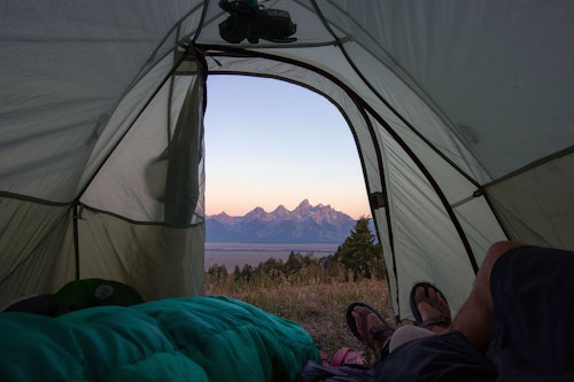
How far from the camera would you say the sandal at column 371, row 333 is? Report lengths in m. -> Roughly 1.72m
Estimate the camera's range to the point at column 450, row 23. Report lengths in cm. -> Roughly 118cm
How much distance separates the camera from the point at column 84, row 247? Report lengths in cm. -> Roughly 168cm
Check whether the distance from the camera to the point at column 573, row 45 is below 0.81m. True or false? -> False
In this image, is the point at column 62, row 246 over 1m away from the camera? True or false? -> True
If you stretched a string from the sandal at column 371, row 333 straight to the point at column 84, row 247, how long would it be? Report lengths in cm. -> Roughly 107cm
